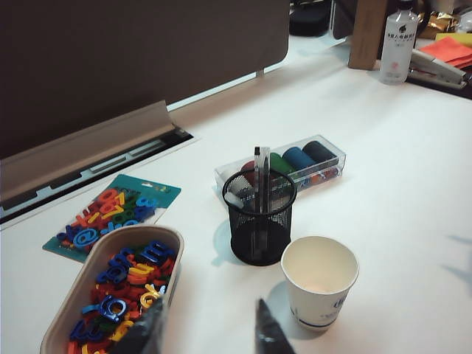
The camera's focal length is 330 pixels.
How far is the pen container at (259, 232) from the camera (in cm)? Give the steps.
Physical size: about 7.4 cm
Edges: (229, 217), (290, 217)
Size in pixels = 290 - 229 = 61 px
Depth = focal length * physical size / size in pixels = 330 * 7.4 / 61 = 40.0 cm
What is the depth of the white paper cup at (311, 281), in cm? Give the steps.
Physical size: about 9.1 cm
Edges: (294, 315), (333, 239)
Size in pixels = sqrt((333 - 294)^2 + (315 - 239)^2) = 85 px
Depth = focal length * physical size / size in pixels = 330 * 9.1 / 85 = 35.3 cm
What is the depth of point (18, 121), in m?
0.58
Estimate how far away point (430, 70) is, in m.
0.81
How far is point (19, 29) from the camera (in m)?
0.52
